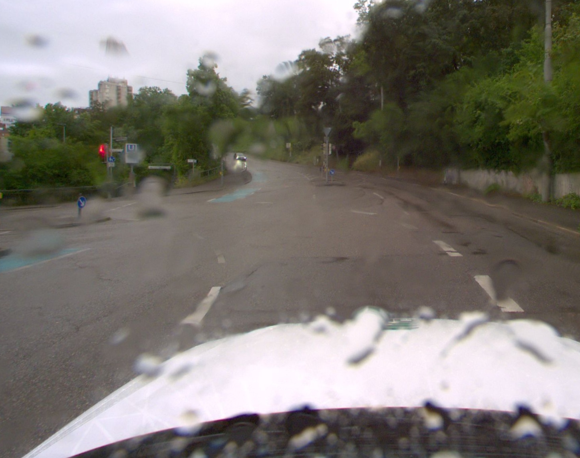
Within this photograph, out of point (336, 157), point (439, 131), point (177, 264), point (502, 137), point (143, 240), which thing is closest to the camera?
point (177, 264)

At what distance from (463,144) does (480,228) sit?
509 inches

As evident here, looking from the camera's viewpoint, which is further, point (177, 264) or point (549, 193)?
point (549, 193)

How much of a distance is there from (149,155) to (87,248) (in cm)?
7380

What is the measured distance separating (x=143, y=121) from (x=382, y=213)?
82.9m

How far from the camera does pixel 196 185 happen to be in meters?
33.3

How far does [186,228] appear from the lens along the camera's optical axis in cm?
1212

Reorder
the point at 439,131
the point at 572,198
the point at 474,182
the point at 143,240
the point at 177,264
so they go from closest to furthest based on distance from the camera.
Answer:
the point at 177,264, the point at 143,240, the point at 572,198, the point at 474,182, the point at 439,131

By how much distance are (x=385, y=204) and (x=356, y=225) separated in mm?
5688

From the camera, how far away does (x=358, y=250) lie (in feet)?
24.4

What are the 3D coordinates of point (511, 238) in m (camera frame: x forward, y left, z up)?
(7.86, -4.88, -0.29)

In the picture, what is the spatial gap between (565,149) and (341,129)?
130 feet

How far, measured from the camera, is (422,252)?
22.7 feet

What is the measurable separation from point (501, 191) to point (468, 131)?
11.8ft

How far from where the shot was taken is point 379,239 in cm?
837

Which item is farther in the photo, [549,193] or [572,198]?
[549,193]

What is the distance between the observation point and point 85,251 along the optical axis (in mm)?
9645

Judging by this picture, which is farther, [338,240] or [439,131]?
[439,131]

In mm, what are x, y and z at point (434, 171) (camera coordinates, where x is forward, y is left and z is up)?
(29787, -11841, 4508)

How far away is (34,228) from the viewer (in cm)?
1475

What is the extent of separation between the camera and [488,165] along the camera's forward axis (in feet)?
64.6

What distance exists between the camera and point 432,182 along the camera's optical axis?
2736 cm

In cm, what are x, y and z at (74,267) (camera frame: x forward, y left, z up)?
(803, 361, -58)
